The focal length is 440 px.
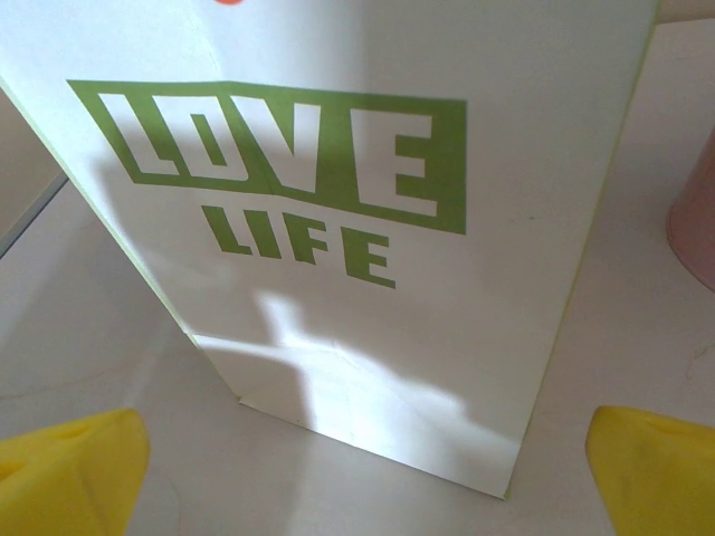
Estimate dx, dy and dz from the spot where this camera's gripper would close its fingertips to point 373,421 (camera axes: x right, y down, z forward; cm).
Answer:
(0.3, 1.4, 4.7)

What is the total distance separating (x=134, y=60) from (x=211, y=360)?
11.2 centimetres

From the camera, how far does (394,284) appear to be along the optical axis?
0.085 meters

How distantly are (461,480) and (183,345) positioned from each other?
5.38 inches

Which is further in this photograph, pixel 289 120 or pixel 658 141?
pixel 658 141

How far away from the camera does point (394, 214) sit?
0.235 ft

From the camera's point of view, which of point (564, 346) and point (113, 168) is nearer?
point (113, 168)

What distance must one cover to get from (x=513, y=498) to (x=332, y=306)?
101 mm

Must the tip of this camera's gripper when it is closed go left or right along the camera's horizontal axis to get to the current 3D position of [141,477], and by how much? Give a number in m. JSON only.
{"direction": "left", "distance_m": 0.049}

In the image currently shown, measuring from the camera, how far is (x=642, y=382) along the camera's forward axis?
16.8 centimetres

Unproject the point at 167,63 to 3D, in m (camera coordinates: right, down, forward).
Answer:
(-0.030, -0.032, 0.067)

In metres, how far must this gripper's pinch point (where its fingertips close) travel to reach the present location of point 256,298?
0.043

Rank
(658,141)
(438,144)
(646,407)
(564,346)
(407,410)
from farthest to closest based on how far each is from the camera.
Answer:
(658,141) → (564,346) → (646,407) → (407,410) → (438,144)

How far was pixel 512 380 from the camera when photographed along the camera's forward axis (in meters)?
0.093

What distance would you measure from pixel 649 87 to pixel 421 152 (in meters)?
0.338

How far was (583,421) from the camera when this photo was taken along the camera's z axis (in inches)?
6.32

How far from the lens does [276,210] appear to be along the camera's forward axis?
8.3 centimetres

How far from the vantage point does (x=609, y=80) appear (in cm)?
4.5

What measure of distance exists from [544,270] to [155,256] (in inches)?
3.78

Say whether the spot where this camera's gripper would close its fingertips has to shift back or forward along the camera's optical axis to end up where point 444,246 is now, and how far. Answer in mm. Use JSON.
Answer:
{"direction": "back", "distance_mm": 21}

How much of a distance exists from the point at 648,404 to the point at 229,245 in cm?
16.1

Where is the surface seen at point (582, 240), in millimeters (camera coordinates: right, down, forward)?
(31, -4, 61)

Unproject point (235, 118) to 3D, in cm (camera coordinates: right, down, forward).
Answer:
(-2.0, -2.4, 7.0)

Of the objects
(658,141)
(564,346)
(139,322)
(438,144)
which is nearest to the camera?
(438,144)

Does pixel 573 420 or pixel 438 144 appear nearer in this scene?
pixel 438 144

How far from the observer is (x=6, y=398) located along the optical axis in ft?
0.654

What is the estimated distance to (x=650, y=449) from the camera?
74 millimetres
